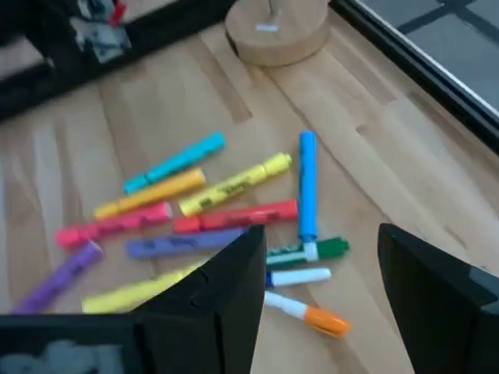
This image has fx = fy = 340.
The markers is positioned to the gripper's left.
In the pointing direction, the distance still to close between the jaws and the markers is nine inches.
